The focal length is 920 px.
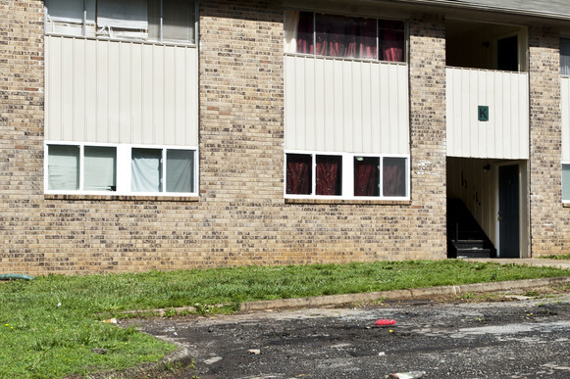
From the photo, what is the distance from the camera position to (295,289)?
544 inches

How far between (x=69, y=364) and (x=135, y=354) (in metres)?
0.69

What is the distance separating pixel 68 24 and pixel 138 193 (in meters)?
3.52

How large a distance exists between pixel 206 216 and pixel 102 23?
4.33 metres

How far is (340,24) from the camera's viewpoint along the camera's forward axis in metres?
20.4

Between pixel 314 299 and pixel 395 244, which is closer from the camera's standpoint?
pixel 314 299

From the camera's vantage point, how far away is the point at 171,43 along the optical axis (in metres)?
18.9

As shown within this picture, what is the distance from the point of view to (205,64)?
62.5 feet

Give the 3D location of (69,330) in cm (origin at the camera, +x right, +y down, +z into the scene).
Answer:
(-219, 145, 970)

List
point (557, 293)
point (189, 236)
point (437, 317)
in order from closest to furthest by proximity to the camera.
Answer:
point (437, 317)
point (557, 293)
point (189, 236)

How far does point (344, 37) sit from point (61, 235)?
744 centimetres

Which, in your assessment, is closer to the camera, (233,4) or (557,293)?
(557,293)

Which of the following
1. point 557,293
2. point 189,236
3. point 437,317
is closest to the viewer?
point 437,317

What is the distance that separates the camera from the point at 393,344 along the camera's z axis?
30.4 feet

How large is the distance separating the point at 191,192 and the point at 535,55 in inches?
362

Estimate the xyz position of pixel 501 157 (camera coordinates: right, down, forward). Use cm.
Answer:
(518, -78, 2164)

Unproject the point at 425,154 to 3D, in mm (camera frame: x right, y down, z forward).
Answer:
(3209, -810, 20857)

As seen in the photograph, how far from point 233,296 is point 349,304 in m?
1.65

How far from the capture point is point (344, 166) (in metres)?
20.2

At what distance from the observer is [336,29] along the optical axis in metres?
20.4

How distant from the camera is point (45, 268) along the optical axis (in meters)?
17.7

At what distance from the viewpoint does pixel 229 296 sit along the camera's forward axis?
1315 cm

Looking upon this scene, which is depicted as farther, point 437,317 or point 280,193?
point 280,193
